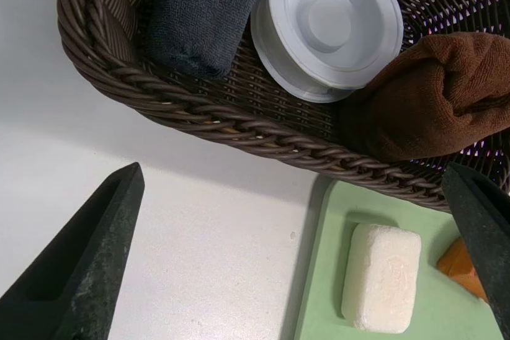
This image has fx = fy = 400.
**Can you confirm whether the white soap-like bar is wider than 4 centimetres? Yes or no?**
yes

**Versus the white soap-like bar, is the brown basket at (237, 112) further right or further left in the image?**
left

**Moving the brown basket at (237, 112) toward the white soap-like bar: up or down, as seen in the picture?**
down

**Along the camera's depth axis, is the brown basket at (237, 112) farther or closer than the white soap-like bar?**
closer

